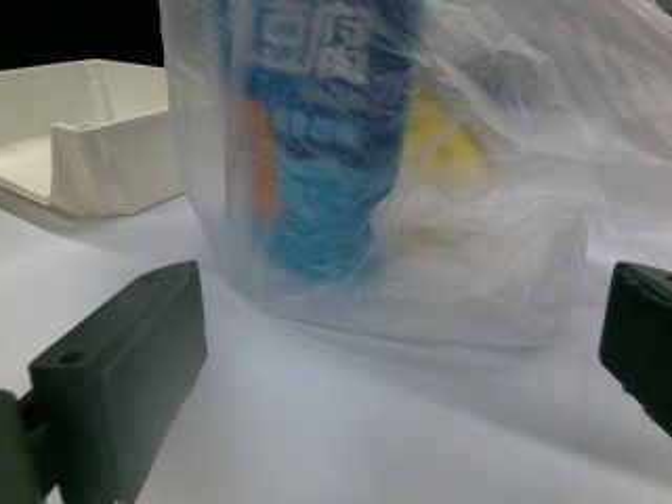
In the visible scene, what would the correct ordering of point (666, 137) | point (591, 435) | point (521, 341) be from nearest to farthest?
point (666, 137), point (591, 435), point (521, 341)

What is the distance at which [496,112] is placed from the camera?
19.4cm

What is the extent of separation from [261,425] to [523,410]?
11.8cm

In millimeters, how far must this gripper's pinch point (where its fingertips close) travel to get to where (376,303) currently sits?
142

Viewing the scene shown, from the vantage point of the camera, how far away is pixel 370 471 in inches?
7.18

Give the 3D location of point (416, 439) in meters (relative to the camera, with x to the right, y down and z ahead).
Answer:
(0.035, 0.081, 0.193)

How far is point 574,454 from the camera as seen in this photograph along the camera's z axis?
0.600 feet

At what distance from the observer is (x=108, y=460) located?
6.6 cm

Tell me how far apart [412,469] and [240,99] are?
0.222 meters

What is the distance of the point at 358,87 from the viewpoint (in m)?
0.222

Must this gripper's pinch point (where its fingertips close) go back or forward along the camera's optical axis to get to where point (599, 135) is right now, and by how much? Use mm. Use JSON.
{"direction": "forward", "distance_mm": 60}

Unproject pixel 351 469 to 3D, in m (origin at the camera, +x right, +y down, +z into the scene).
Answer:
(0.007, 0.088, 0.183)

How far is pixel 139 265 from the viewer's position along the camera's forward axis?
1.045 ft

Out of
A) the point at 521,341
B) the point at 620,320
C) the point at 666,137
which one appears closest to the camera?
the point at 620,320

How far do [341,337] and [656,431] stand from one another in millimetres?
152

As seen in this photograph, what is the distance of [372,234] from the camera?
0.264 m

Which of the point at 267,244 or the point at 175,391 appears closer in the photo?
the point at 175,391

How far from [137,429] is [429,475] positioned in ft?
0.462

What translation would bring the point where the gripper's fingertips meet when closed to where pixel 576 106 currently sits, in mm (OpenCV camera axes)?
(80, -64, 62)

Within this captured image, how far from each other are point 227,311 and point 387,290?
95 millimetres

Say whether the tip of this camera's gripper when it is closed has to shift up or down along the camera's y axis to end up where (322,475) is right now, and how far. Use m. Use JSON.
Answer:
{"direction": "down", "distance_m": 0.083}

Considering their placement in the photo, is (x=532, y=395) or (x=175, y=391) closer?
(x=175, y=391)

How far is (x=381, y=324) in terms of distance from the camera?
24.5 centimetres

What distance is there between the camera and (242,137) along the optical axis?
0.274 m

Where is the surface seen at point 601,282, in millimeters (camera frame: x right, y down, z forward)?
(172, 20, 285)

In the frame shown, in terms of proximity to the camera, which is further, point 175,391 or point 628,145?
point 628,145

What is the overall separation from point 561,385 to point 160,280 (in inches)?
7.79
